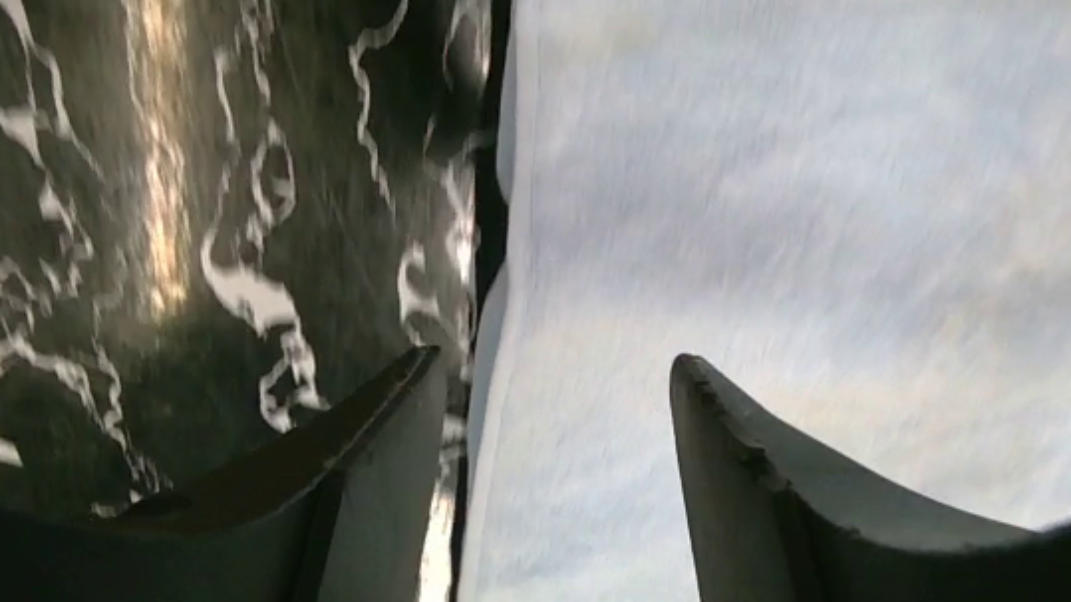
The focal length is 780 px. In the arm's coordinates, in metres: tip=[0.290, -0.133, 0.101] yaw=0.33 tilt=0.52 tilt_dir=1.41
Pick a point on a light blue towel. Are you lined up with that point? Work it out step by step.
Light blue towel: pixel (853, 100)
Where the gripper would land: (479, 219)
Gap right in the picture ≈ 0.119 m
Gap up in the picture ≈ 0.032 m
Picture right, in the arm's axes = (cos(yaw), sin(yaw)) = (cos(0.33), sin(0.33)) = (0.946, 0.324)
Picture up, in the arm's axes = (-sin(yaw), cos(yaw)) = (-0.324, 0.946)
Move = gap right × picture right + gap up × picture up = 0.119 × (0.946, 0.324) + 0.032 × (-0.324, 0.946) = (0.102, 0.069) m
Goal = tip + move = (0.290, -0.133) + (0.102, 0.069) = (0.392, -0.064) m
Distance to move = √(0.102² + 0.069²) = 0.123 m
Lined up (within 0.02 m)? 0.123 ≥ 0.02, so no
